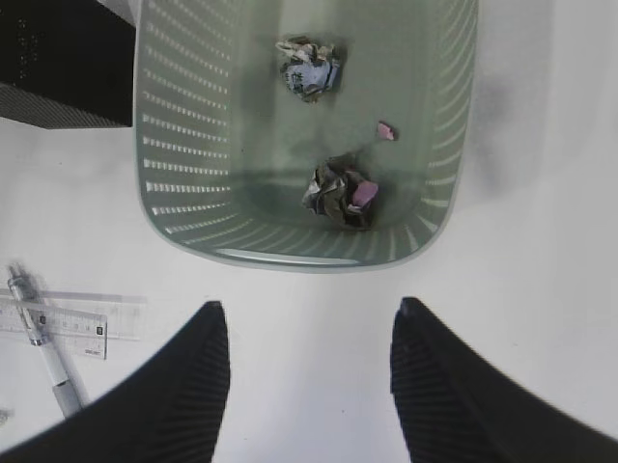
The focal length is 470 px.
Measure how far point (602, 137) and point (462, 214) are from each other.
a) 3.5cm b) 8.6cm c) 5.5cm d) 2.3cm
b
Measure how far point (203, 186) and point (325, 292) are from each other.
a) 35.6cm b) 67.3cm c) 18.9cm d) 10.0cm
d
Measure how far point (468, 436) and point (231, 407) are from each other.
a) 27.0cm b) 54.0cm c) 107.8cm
a
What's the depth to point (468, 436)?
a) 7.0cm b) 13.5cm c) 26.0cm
a
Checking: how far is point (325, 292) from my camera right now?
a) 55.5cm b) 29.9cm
b
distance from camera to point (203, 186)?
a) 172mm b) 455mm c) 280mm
c
